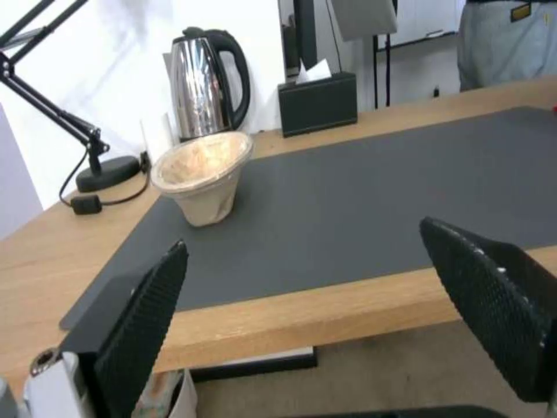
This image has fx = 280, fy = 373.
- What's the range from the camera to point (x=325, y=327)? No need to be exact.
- 22 centimeters.
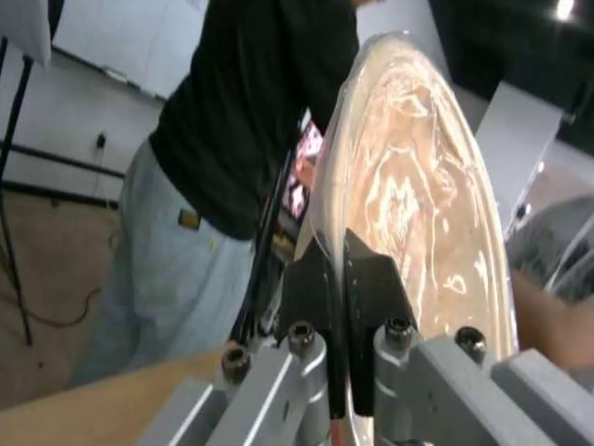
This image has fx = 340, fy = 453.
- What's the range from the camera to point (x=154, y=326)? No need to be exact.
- 82 centimeters.
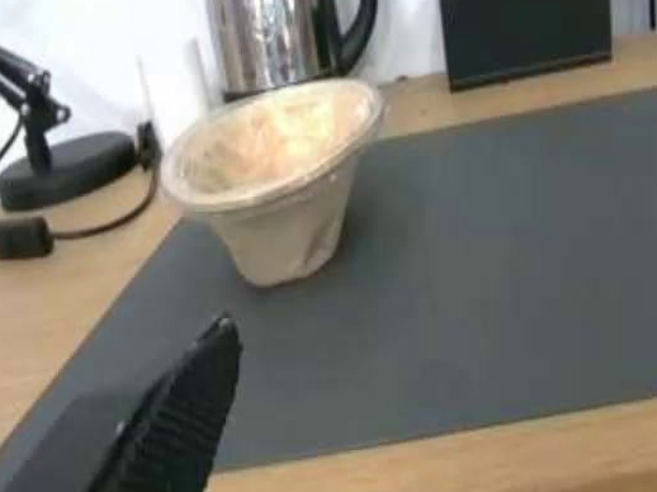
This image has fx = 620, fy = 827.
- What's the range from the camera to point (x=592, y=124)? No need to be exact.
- 52 centimeters.
